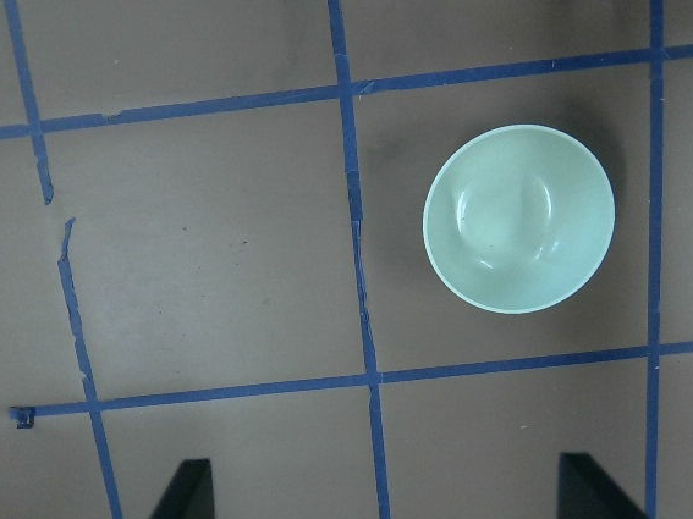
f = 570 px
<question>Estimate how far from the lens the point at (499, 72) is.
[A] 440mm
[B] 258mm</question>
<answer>[A] 440mm</answer>
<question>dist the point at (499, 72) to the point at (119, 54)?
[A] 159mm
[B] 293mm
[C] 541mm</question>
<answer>[B] 293mm</answer>
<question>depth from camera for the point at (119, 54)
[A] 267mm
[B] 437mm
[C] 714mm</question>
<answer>[B] 437mm</answer>
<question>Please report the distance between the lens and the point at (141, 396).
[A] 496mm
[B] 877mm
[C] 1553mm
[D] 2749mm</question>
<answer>[A] 496mm</answer>
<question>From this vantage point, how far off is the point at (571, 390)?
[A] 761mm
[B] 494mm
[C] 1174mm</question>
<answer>[B] 494mm</answer>
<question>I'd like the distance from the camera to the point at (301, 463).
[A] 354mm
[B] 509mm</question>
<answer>[B] 509mm</answer>
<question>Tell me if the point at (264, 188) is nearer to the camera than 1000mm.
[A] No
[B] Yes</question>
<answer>[B] Yes</answer>
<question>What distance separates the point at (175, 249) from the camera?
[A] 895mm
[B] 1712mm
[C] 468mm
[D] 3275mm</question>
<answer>[C] 468mm</answer>
